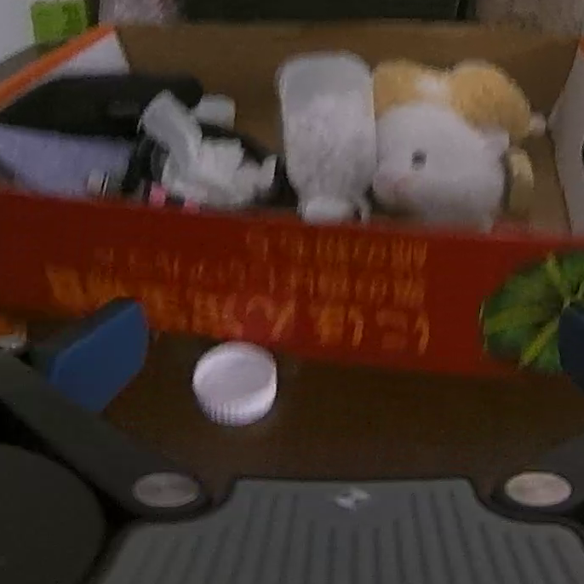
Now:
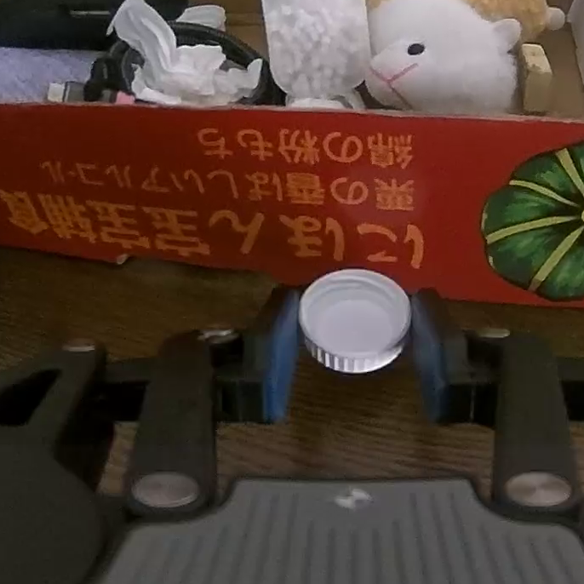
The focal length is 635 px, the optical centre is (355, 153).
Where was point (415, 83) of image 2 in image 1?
[417, 189]
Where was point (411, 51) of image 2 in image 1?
[414, 161]
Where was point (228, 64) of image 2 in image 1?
[245, 161]
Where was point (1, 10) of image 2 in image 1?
[41, 102]
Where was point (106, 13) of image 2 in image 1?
[136, 110]
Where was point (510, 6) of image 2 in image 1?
[498, 118]
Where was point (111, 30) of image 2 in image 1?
[141, 126]
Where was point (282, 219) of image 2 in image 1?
[310, 308]
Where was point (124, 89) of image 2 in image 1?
[156, 181]
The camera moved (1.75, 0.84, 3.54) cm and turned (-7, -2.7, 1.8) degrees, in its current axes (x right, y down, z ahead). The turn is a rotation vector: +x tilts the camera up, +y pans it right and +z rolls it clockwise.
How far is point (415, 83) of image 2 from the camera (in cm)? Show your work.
Match in image 1: (417, 189)
Lens distortion: small
With the camera's turn undone = (417, 189) rotated by (7, 2.7, -1.8) degrees = (447, 109)
Shift in x = 447 - 415 = 32 px
Pixels from centre = 447 - 355 = 92 px
Depth = (focal length * move right - pixels from centre * move ahead) / shift = (635 * 1.75 - 92 * 3.54) / 32 = (1111.25 - 325.68) / 32 = 785.57 / 32 = 24.5 cm
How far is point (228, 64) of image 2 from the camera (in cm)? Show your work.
Match in image 1: (245, 161)
Lens distortion: small
With the camera's turn undone = (245, 161) rotated by (7, 2.7, -1.8) degrees = (274, 86)
Shift in x = 274 - 228 = 46 px
Pixels from centre = 274 - 355 = -81 px
Depth = (focal length * move right - pixels from centre * move ahead) / shift = (635 * 1.75 - (-81) * 3.54) / 46 = (1111.25 - (-286.74)) / 46 = 1397.99 / 46 = 30.4 cm
